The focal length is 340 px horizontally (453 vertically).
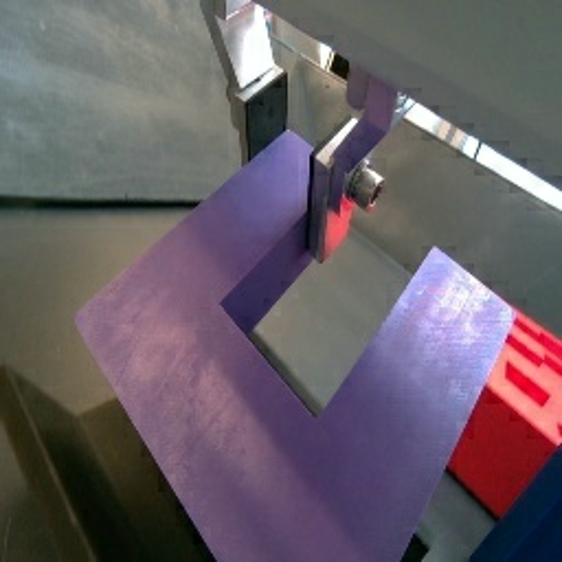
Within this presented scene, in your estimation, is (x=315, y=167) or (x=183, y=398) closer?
(x=183, y=398)

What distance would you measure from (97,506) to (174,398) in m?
0.035

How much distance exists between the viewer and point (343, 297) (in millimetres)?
351

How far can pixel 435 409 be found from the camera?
125mm

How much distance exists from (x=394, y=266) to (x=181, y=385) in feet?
1.424

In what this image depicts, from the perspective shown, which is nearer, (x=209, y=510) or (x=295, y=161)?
(x=209, y=510)

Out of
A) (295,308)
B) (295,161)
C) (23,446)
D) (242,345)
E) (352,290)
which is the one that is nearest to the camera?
(23,446)

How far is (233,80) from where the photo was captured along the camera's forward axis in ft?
0.555

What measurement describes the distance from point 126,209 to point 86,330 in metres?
0.168

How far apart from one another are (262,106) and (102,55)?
19.7 cm

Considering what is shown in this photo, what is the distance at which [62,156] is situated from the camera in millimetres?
249

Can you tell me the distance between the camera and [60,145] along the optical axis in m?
0.249

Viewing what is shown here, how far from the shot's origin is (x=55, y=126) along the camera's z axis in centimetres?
24.9

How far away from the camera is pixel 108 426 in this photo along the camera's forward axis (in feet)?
0.459

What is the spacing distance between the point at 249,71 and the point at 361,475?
0.145 meters

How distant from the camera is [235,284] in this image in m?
0.150

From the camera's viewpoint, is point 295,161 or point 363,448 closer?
point 363,448

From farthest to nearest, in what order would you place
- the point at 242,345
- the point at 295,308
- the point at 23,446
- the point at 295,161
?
the point at 295,308, the point at 295,161, the point at 242,345, the point at 23,446

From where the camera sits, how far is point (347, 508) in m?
0.111

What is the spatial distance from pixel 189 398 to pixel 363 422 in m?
0.064

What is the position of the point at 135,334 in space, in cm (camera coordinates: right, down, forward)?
(-5.6, 1.6, 13.8)

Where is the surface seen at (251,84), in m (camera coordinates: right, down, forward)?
(-0.012, -0.074, 0.172)

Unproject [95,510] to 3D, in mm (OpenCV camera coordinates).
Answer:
(-52, 50, 98)
